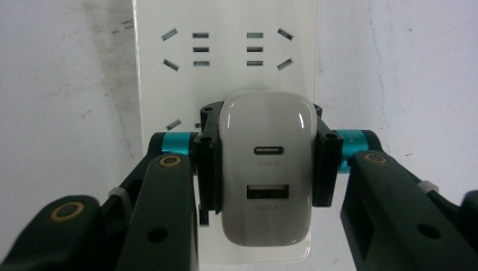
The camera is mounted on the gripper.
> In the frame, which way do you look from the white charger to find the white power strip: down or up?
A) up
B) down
A
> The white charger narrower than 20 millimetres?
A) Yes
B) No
B
